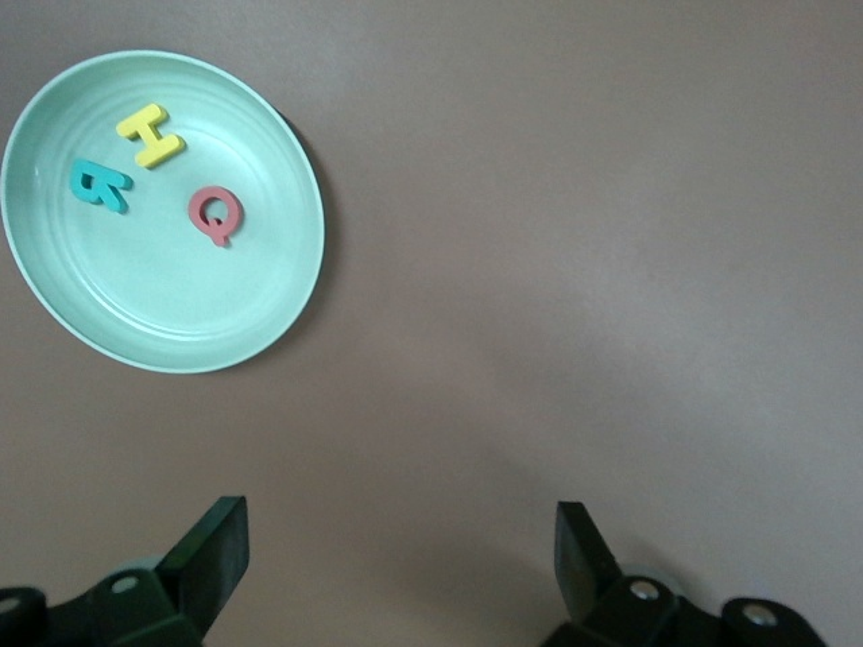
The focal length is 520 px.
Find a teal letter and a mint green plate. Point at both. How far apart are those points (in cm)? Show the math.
Teal letter: at (101, 182), depth ≈ 33.5 cm
Mint green plate: at (175, 295), depth ≈ 36.0 cm
Difference across the image ≈ 8.0 cm
Depth difference = 36.0 - 33.5 = 2.5 cm
Total distance = √(difference across the image² + depth difference²) = √(8.0² + 2.5²) = 8.4 cm
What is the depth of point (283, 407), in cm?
39.1
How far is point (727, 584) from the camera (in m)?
0.45
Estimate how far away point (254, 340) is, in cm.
35.3
